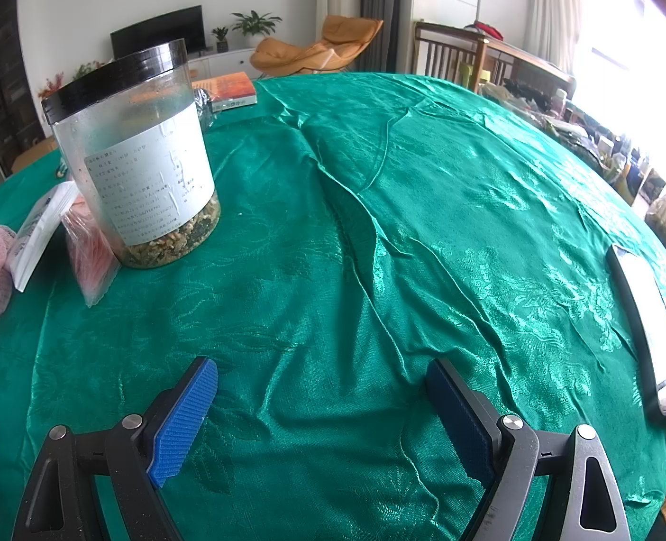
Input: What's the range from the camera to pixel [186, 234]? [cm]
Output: 14.7
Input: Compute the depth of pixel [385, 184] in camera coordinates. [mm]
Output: 204
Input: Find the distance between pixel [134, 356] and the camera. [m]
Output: 0.110
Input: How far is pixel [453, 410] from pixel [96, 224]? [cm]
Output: 19.2
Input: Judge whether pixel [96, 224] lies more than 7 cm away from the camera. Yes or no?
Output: yes
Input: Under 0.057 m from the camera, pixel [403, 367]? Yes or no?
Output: no
